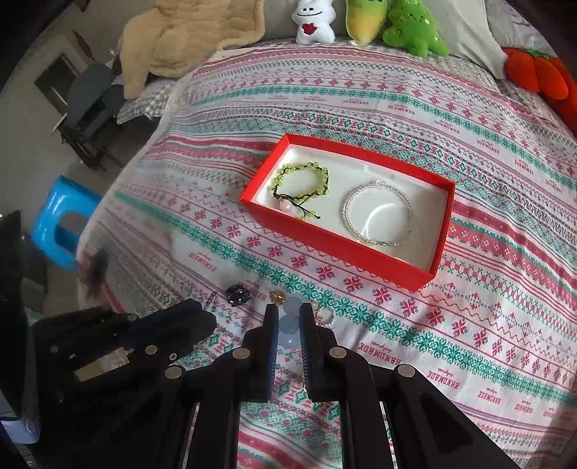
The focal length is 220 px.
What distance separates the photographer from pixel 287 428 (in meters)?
0.156

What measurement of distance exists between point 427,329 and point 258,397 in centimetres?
16.0

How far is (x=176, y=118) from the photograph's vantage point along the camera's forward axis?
0.409 m

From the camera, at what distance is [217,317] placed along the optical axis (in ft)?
0.708

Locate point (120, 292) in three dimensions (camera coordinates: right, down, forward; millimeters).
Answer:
(-258, 60, 265)

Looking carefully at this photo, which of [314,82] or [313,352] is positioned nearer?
[313,352]

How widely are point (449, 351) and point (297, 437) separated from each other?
0.512ft

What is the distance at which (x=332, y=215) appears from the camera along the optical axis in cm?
18.9

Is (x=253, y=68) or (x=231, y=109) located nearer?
(x=231, y=109)

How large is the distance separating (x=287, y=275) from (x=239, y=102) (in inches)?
13.43

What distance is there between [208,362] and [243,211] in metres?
0.169

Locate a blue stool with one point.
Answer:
(61,220)

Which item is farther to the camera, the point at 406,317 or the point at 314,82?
the point at 314,82

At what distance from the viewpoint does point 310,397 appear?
0.067 meters

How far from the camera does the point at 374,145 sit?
22.7 centimetres

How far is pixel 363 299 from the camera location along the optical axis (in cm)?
18.5

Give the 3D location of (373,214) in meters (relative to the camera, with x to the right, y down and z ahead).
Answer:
(0.073, -0.034, 0.181)

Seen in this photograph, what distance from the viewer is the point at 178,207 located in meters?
0.267
